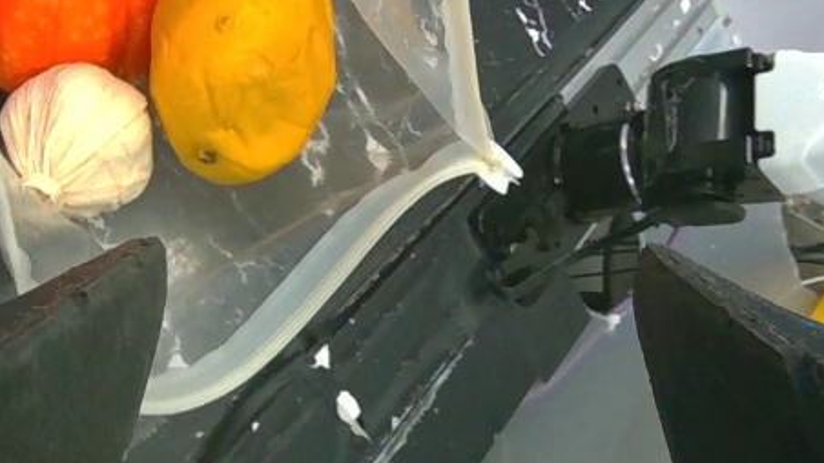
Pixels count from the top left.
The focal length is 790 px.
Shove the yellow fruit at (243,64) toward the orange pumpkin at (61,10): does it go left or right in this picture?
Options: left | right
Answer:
left
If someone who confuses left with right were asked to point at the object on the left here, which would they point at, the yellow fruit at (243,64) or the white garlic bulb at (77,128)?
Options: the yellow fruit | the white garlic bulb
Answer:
the yellow fruit
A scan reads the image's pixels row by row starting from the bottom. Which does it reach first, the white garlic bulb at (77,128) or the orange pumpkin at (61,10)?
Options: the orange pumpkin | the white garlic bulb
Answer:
the white garlic bulb
